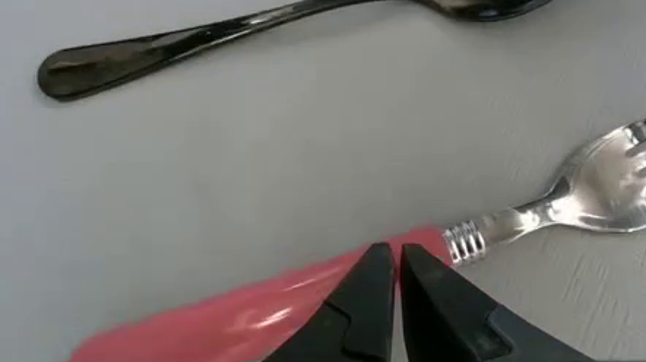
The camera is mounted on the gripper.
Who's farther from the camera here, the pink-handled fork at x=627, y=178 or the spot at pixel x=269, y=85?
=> the spot at pixel x=269, y=85
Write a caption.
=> A black gripper hovers over a pink-handled utensil, with a dark, shiny one lying nearby.
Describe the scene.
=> Two utensils lie on a plain grey surface, both partly out of view. One is dark and shiny, near the top, and the other has a pinkish-red handle and a silver metal head with tines. Black gripper fingers reach in from the bottom edge, over the pinkish-red handle.
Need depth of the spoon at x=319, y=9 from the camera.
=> around 16.0cm
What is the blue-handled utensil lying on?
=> The utensil's handle is pinkish-red, not blue, and it's lying on a plain grey surface.
